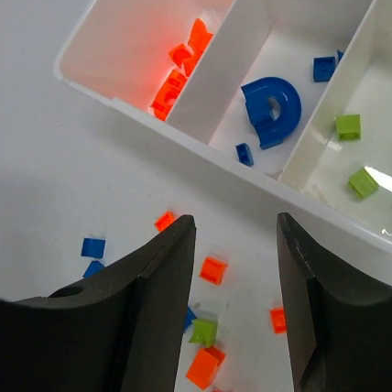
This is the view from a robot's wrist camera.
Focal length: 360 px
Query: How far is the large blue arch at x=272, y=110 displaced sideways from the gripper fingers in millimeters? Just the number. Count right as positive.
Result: 24
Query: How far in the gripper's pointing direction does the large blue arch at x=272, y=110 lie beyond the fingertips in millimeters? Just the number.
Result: 134
